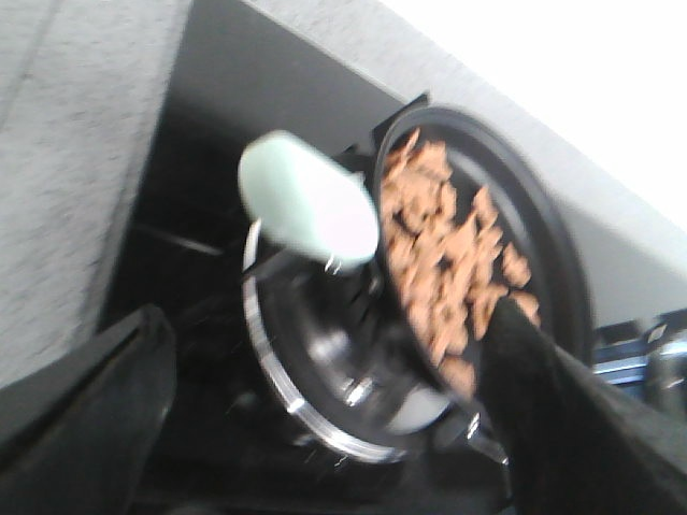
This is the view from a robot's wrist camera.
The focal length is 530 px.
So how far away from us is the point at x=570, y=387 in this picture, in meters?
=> Approx. 0.083 meters
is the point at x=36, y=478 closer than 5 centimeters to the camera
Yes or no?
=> No
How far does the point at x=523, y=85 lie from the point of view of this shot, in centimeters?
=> Approx. 52.5 centimeters
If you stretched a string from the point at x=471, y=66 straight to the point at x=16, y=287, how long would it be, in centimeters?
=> Approx. 43.6 centimeters
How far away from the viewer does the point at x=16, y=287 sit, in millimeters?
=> Approx. 210 millimeters
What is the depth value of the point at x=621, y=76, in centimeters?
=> Approx. 50.9 centimeters
